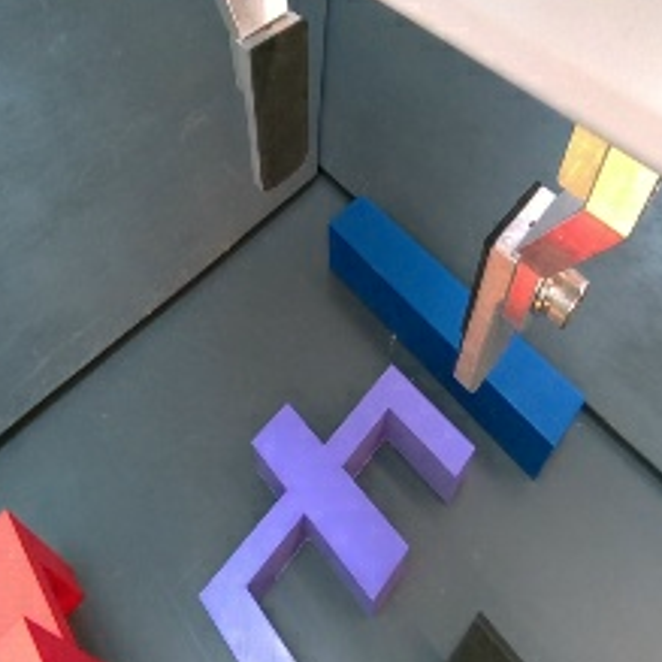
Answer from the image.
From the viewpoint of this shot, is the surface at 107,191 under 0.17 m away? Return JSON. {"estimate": false}
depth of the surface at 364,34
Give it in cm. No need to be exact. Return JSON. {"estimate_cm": 42}
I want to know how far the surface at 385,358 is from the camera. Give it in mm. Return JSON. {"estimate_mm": 353}
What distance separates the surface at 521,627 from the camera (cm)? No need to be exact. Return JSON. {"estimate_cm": 26}
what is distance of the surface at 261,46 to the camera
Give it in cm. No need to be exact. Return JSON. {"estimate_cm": 16}
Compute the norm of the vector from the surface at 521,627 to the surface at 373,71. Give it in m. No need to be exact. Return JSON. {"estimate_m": 0.34}
